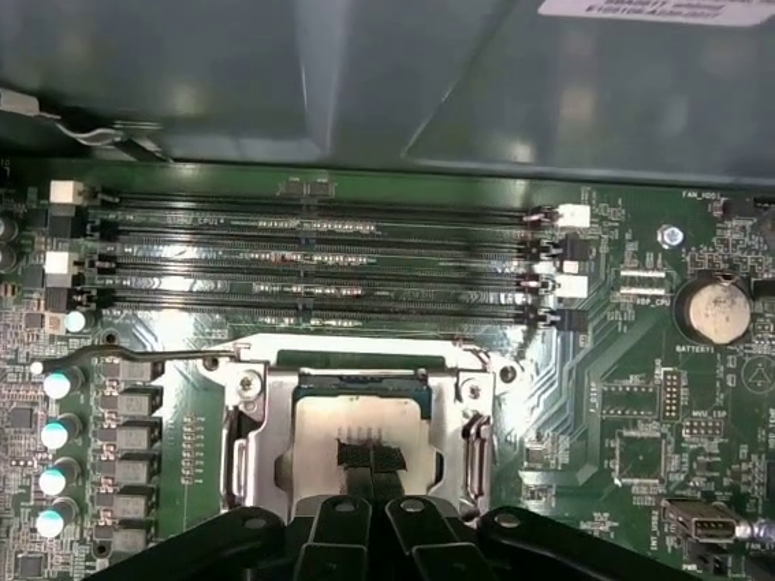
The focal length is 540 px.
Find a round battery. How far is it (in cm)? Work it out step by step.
Location: (712, 309)
Opposite edges: (709, 343), (714, 273)
Size in the image = √((714 − 709)² + (343 − 273)²) = 70 px
Real size ≈ 2.2 cm
Depth = focal length × real size / size in the image = 540 × 2.2 / 70 = 17.0 cm
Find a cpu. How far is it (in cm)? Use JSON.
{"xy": [324, 425], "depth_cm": 16.5}
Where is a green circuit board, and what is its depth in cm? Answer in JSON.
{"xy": [610, 376], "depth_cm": 17.7}
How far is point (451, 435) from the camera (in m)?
0.17
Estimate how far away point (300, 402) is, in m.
0.17
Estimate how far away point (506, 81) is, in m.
0.10
